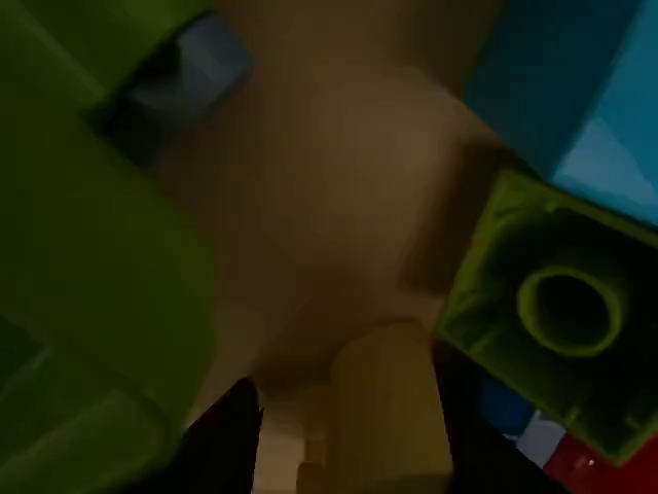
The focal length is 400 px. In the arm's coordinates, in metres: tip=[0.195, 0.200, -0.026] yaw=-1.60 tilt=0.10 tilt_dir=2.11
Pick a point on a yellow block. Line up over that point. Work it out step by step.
Yellow block: pixel (390, 413)
Where the gripper would land: (339, 396)
Error right in the image ≈ 0.009 m
Error up in the image ≈ 0.020 m, after correcting for the viewing angle (in raw pixels, the point is below the landing spot)
Image right, in the arm's axes = (cos(yaw), sin(yaw)) = (cos(-1.60), sin(-1.60)) = (-0.029, -1.000)
Image up, in the arm's axes = (-sin(yaw), cos(yaw)) = (1.000, -0.029)
Move = error right * image right + error up * image up = 0.009 * (-0.029, -1.000) + 0.020 * (1.000, -0.029) = (0.020, -0.010) m
Goal = tip + move = (0.195, 0.200) + (0.020, -0.010) = (0.215, 0.190) m
Length of the move = sqrt(0.020^2 + (-0.010)^2) = 0.022 m
Lined up to begin with (within 0.02 m)? 0.022 >= 0.02, so no
